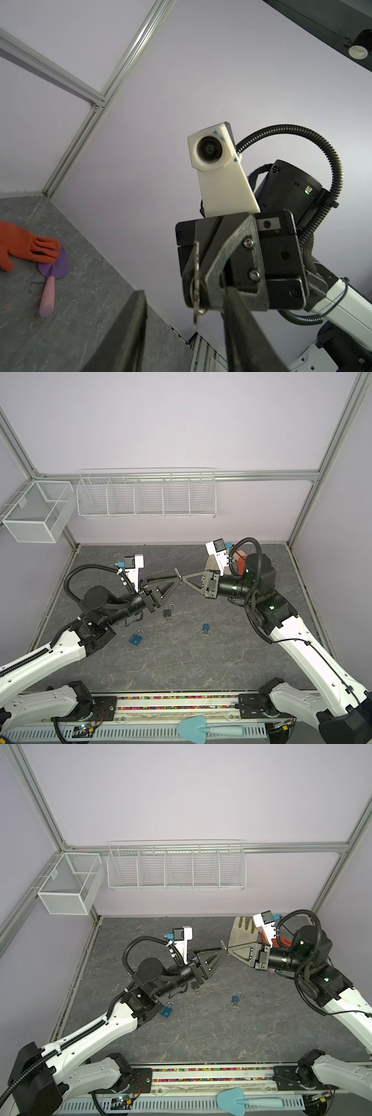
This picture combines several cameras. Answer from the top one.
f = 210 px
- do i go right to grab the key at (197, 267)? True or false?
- True.
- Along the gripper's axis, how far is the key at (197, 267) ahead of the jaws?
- 0.022 meters in the pointing direction.
